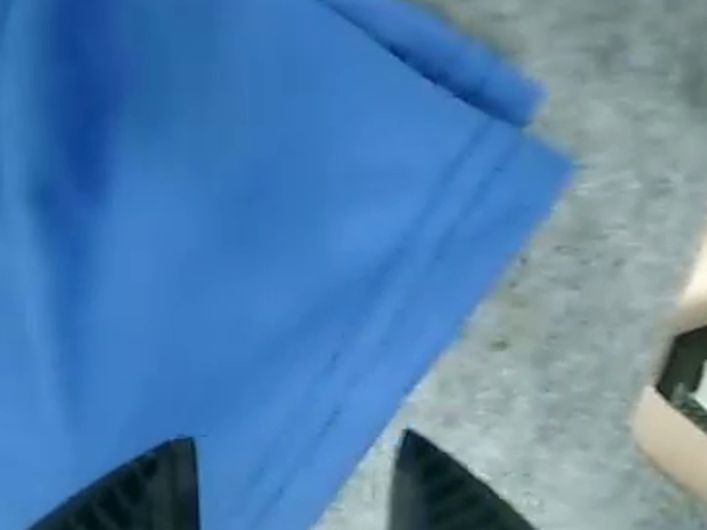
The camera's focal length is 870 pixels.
Prompt: Distance of the sleeve hem at column 406, row 334 from the lens?
1) 40.9 cm
2) 18.9 cm
3) 88.6 cm
Response: 2) 18.9 cm

Prompt: I want to know how far the spot at pixel column 67, row 12 is from the camera.
1) 16.0 cm
2) 11.1 cm
Response: 1) 16.0 cm

Prompt: In the actual world, the sleeve hem at column 406, row 334 is how far from the spot at pixel column 694, row 32?
1) 34.3 cm
2) 3.7 cm
3) 7.8 cm
4) 16.4 cm
Response: 3) 7.8 cm

Prompt: Depth reading at the spot at pixel column 636, row 150?
1) 9.0 cm
2) 18.0 cm
3) 2.2 cm
4) 4.5 cm
Response: 2) 18.0 cm

